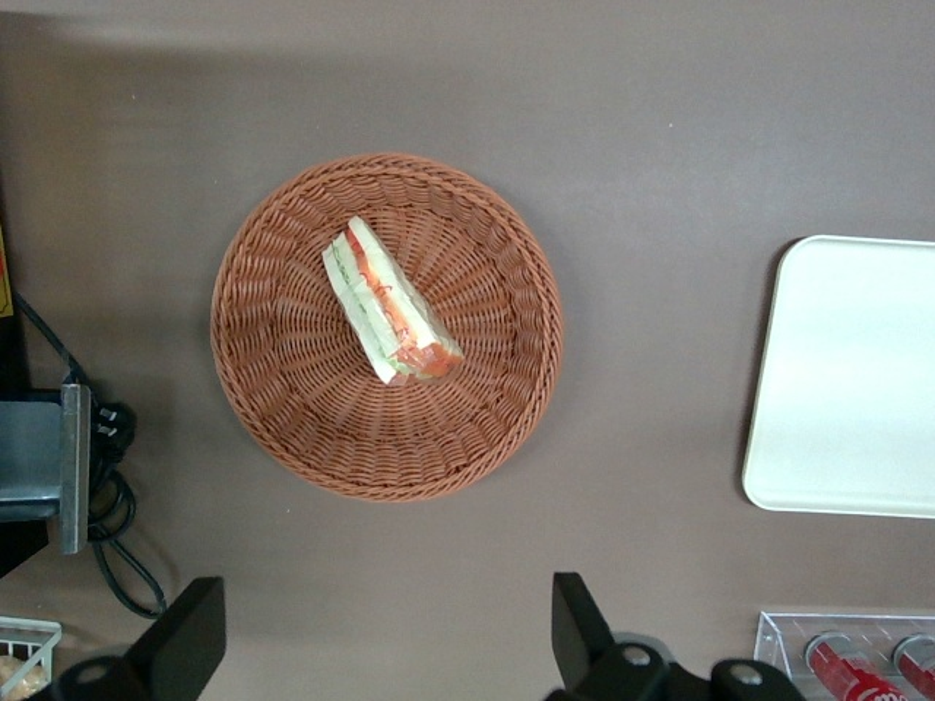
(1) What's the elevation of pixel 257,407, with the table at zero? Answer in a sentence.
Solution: Measured up from the table, pixel 257,407 is at 4.5 centimetres.
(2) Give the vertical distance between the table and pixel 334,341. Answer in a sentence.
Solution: Pixel 334,341 is 1.6 centimetres above the table.
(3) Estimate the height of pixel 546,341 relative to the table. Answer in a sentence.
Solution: Pixel 546,341 is 5.7 centimetres above the table.
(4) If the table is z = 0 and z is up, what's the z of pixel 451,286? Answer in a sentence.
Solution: Measured up from the table, pixel 451,286 is at 2.0 centimetres.
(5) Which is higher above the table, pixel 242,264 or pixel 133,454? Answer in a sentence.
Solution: The one that's higher is pixel 242,264.
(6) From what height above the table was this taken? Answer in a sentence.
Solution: The camera is 52.0 centimetres above the table.
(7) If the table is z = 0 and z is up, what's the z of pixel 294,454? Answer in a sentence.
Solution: Pixel 294,454 is 4.8 centimetres above the table.
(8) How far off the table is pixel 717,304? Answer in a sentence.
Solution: Measured up from the table, pixel 717,304 is at 0.0 centimetres.
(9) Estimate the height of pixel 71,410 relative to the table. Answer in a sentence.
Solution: Measured up from the table, pixel 71,410 is at 7.8 centimetres.
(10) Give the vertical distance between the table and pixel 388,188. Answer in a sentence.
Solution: Relative to the table, the height of pixel 388,188 is 3.7 centimetres.
